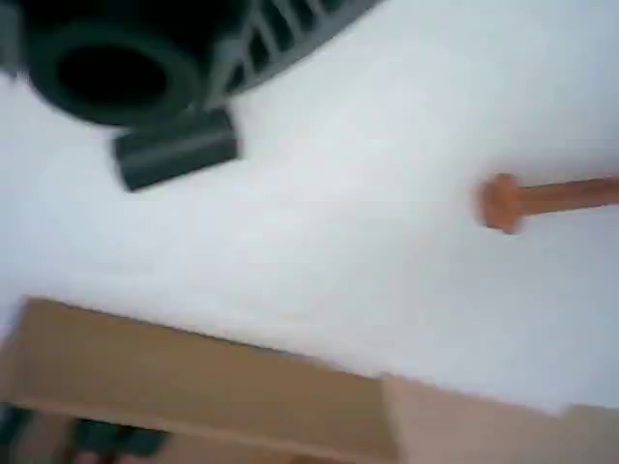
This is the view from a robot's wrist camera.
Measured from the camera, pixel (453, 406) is 21.4 cm away.
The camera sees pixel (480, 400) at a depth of 21.3 cm.
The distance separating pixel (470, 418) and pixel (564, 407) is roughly 4.3 cm.
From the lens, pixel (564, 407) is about 20.4 cm away.
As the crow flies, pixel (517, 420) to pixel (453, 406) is 2.9 cm.
